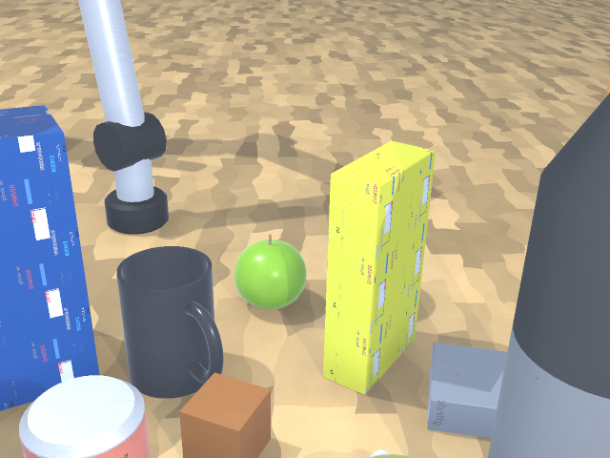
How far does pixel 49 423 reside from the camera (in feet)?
0.935

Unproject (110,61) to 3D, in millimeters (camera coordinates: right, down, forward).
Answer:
(-201, -173, 684)

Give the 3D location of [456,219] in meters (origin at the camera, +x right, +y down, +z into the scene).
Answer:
(0.185, -0.011, 0.798)

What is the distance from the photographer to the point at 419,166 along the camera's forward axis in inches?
18.80

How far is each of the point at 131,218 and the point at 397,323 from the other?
13.79 inches

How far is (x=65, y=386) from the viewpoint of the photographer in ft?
1.005

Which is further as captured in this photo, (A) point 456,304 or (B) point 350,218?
(A) point 456,304

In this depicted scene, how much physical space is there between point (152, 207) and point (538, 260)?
1.749 ft

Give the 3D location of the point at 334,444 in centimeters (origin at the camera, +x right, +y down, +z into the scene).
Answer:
(2.0, 15.0, 45.9)

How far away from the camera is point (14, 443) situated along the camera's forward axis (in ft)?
1.499

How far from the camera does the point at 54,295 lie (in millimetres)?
469

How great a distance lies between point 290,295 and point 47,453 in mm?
330

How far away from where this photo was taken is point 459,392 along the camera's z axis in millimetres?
467

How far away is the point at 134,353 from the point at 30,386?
3.11 inches

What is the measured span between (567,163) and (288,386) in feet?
1.025

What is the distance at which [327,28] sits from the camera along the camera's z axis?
6.819ft

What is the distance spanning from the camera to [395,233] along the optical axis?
0.471m

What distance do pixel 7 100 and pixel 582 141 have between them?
119.2 cm

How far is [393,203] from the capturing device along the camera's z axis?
1.491ft
